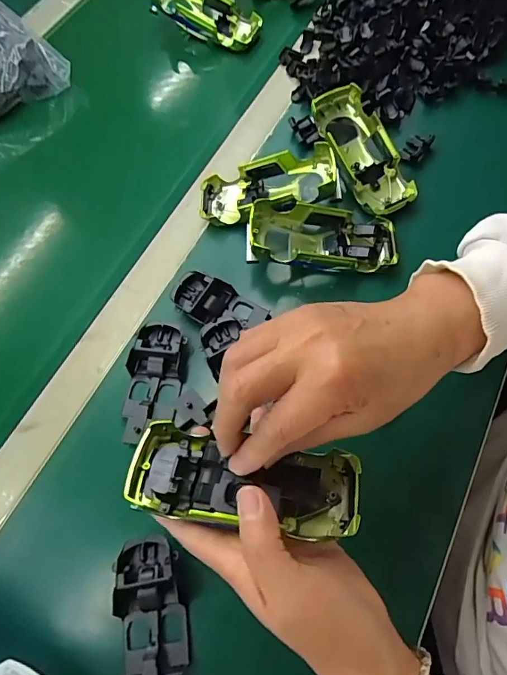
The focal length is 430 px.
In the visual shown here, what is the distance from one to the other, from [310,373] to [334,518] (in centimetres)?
10.3

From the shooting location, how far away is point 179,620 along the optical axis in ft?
0.974

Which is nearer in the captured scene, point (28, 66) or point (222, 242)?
point (222, 242)

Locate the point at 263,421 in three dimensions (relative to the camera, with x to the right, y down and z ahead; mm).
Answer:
(6, 44, 223)

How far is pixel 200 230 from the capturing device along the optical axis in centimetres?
42.2

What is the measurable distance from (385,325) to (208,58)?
1.674 ft

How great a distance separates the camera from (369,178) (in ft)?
1.380

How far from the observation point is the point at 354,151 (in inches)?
17.37

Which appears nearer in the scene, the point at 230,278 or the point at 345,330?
the point at 345,330

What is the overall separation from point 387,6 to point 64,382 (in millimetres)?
523

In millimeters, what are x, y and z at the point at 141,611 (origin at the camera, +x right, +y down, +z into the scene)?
(-76, 188, 300)

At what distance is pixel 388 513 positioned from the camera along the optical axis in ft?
0.989

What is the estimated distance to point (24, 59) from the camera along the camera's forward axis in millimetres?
517

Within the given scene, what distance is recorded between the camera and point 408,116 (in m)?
0.470

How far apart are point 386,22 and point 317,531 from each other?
0.518m

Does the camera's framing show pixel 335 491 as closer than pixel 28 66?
Yes

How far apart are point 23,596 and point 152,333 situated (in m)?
0.228

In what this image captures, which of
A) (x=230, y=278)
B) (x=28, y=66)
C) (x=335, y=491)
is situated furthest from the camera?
(x=28, y=66)

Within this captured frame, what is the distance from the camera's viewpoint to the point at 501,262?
243 mm

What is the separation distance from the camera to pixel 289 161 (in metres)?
0.411

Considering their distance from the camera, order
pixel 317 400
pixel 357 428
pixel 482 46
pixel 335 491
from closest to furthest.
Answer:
pixel 317 400 → pixel 357 428 → pixel 335 491 → pixel 482 46

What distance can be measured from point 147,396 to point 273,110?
1.126ft

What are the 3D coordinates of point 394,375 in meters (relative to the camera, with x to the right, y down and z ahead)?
(0.072, 0.020, 0.212)
